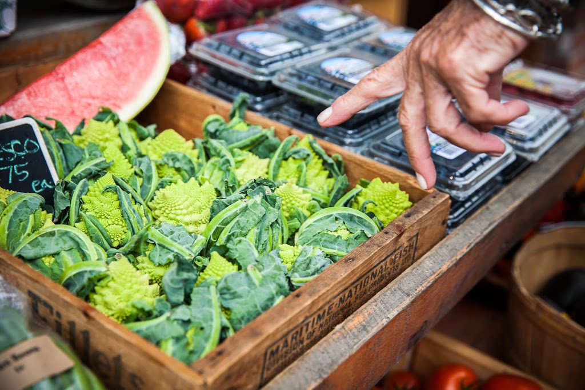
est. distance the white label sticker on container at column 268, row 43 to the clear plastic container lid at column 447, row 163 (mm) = 331
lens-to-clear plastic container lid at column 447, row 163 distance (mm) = 926
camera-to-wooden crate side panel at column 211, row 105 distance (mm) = 1035
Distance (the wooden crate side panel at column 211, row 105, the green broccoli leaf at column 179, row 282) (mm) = 365
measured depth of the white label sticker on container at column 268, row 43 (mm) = 1114
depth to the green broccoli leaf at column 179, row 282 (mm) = 724
